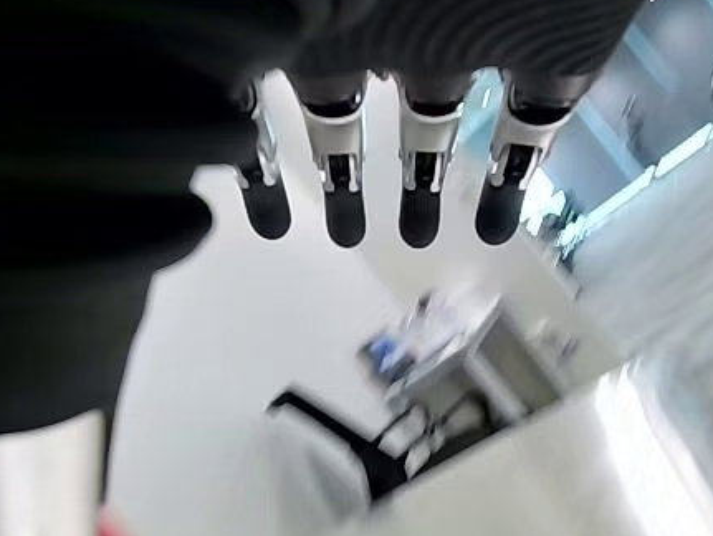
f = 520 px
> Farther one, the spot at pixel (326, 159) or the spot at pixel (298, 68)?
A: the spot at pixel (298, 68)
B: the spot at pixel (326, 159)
B
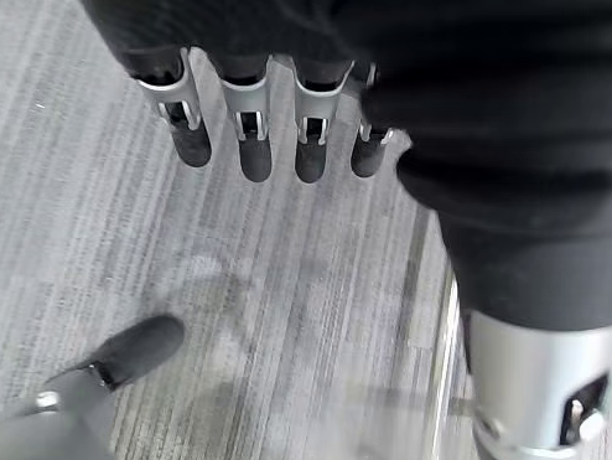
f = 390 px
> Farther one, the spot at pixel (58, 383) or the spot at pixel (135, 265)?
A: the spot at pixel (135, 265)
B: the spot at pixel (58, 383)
A
